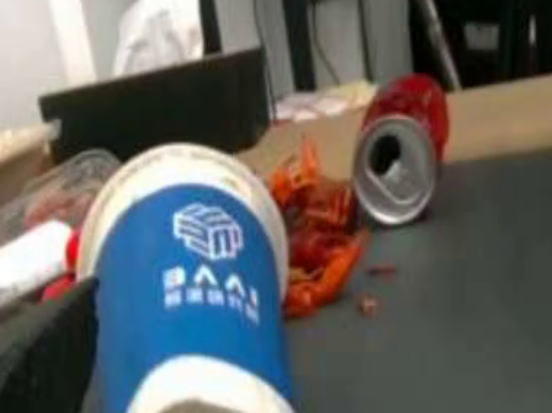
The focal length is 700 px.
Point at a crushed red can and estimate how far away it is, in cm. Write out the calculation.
Location: (401, 141)
Edge pixels: (357, 139), (442, 158)
Apparent size = √((442 - 357)² + (158 - 139)²) = 87 px
Actual size ≈ 5.8 cm
Depth = focal length × actual size / apparent size = 700 × 5.8 / 87 = 46.7 cm
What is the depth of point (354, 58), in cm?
191.1
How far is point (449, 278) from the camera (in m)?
0.39
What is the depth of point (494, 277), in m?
0.38
